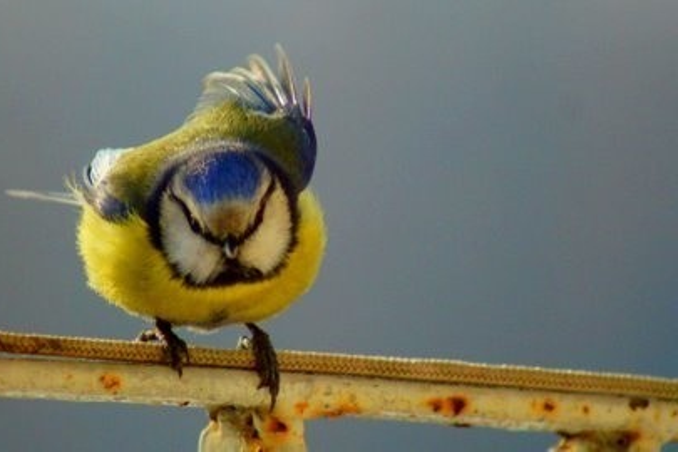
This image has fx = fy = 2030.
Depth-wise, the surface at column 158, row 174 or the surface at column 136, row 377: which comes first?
the surface at column 136, row 377

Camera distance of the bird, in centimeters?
45.8 centimeters

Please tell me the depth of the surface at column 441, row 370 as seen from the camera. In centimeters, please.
36.3 centimeters

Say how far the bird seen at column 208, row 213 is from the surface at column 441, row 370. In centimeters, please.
10.9 centimeters

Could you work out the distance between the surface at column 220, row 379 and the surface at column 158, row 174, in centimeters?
13.8 centimeters

